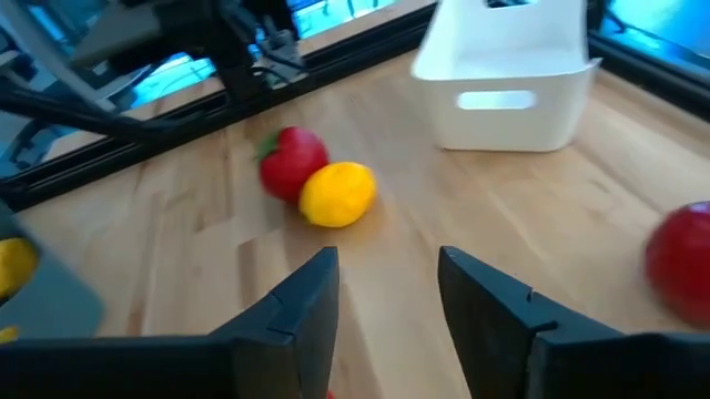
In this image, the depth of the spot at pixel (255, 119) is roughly 19.1 in.
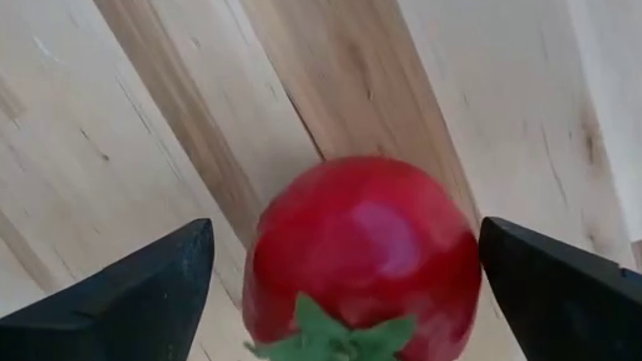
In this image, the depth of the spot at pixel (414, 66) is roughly 5.0 in.
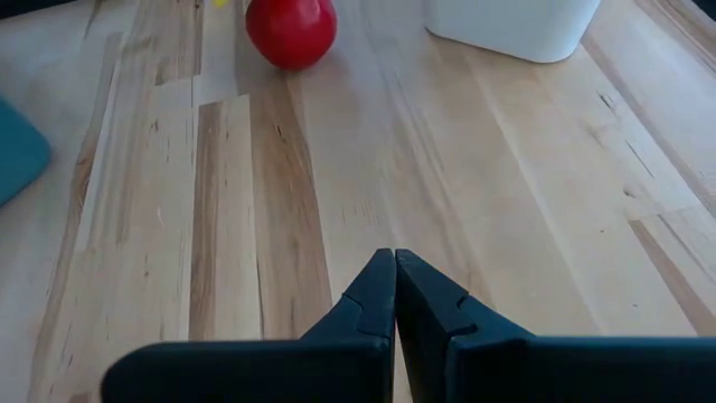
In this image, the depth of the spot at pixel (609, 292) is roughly 7.6 in.
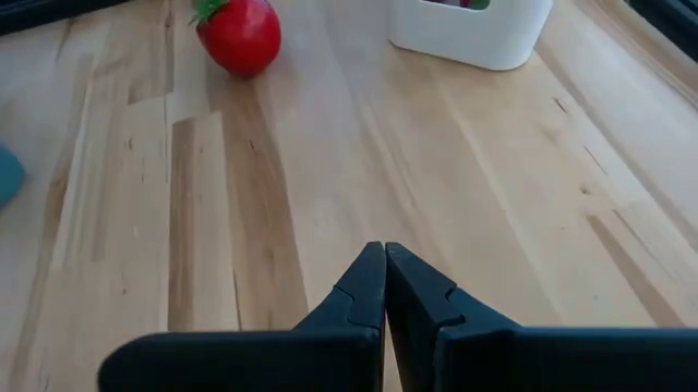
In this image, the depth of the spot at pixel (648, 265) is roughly 7.8 in.
